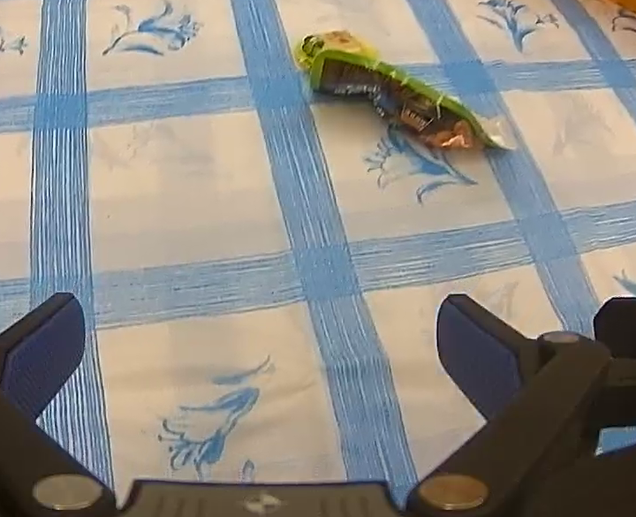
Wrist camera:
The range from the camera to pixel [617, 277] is 0.317 m.
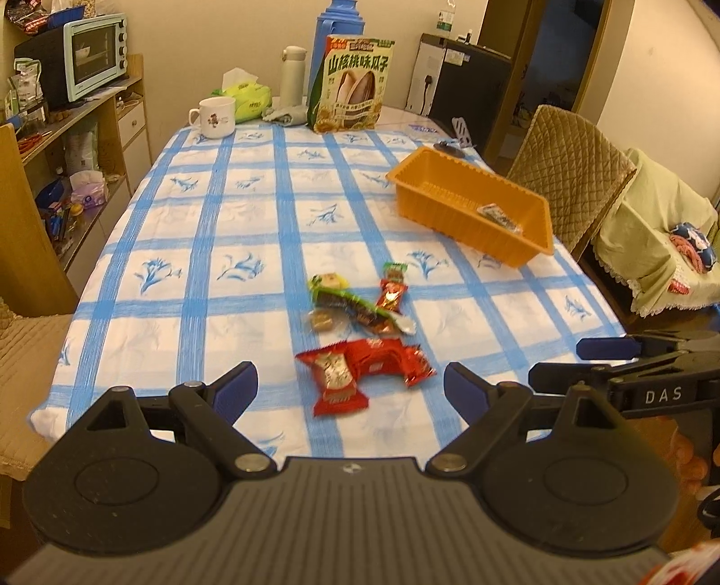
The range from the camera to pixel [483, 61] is 0.988 m.
